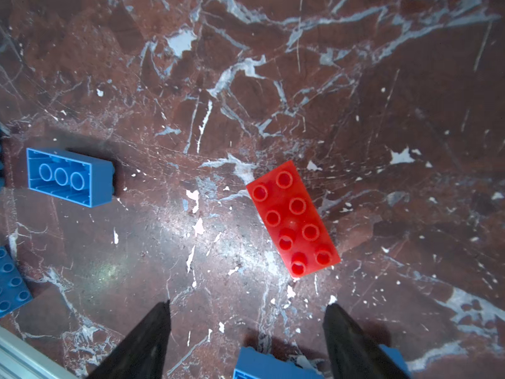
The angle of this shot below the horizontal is 74°.
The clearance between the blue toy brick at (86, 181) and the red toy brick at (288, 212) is 11.3 centimeters.
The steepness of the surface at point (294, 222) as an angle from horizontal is 5°.
